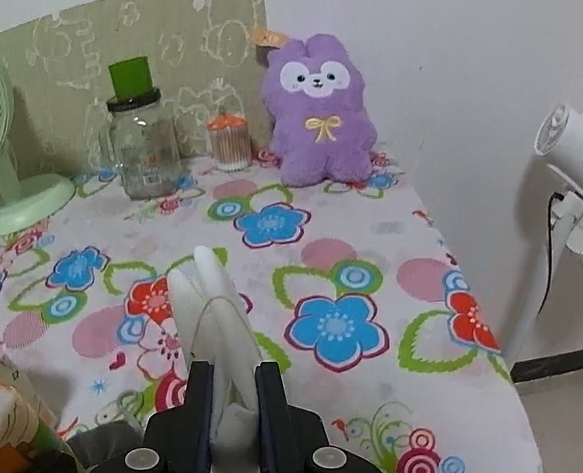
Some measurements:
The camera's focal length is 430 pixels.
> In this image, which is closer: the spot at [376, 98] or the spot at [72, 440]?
The spot at [72, 440]
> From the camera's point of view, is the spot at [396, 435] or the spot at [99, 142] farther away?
The spot at [99, 142]
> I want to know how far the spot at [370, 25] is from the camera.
About 582 mm
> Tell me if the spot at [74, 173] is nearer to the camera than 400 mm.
No
